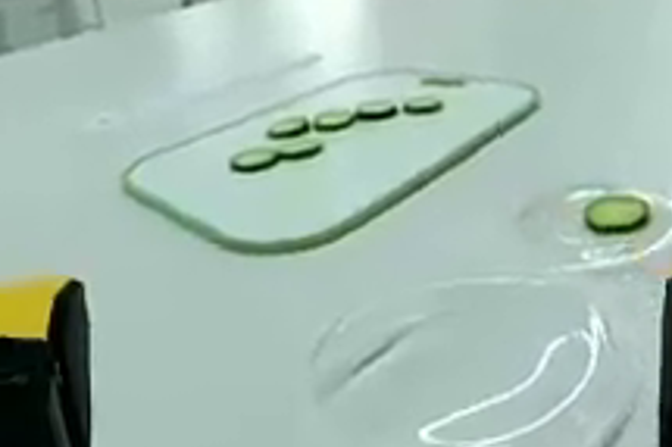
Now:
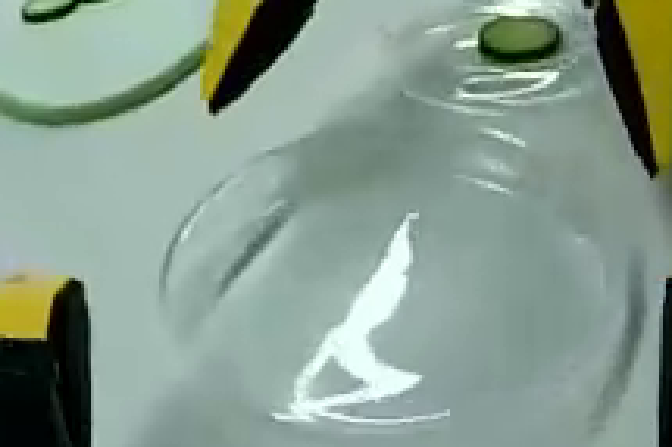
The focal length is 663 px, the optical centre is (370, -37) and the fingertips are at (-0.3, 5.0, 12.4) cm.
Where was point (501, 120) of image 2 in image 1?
[592, 279]
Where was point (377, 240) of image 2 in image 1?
[480, 358]
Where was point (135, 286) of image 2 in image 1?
[295, 370]
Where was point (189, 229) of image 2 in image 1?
[340, 336]
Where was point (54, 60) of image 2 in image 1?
[255, 204]
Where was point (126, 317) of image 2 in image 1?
[285, 406]
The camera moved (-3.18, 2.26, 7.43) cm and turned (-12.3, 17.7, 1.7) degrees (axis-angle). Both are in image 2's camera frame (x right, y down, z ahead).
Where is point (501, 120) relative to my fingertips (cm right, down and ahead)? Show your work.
Match in image 1: (592, 279)
Lens distortion: too large to triangulate
Depth ≈ 21.7 cm
Right of the camera ≈ 4.5 cm
Down from the camera ≈ 5.3 cm
From the fingertips = (right, down, depth) - fingertips = (4.5, 5.3, 21.7) - (-0.3, 5.0, 12.4) = (4.8, 0.3, 9.3) cm
Is that point where the fingertips would close? no
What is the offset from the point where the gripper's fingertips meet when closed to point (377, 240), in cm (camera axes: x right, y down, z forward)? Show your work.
Match in image 1: (480, 358)
Lens distortion: too large to triangulate
Depth ≈ 16.9 cm
Right of the camera ≈ 0.2 cm
Down from the camera ≈ 7.5 cm
From the fingertips = (right, down, depth) - fingertips = (0.2, 7.5, 16.9) - (-0.3, 5.0, 12.4) = (0.5, 2.5, 4.5) cm
Is that point where the fingertips would close? no
